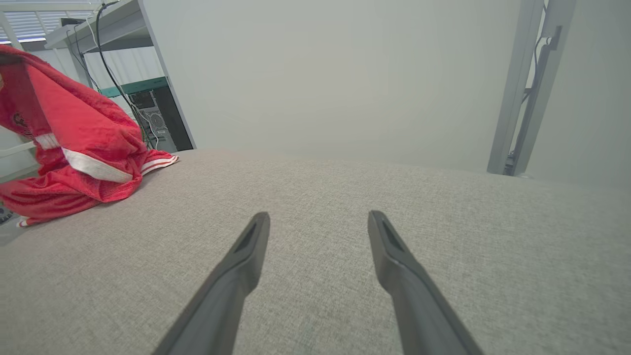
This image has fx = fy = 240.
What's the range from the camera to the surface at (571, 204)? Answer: 0.194 m.
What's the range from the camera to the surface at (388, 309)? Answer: 0.127 m.
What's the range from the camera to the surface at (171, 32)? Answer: 0.718 m.
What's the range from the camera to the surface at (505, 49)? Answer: 0.403 m.
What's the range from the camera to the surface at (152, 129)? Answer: 1.332 m.
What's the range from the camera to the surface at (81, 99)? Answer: 0.306 m.
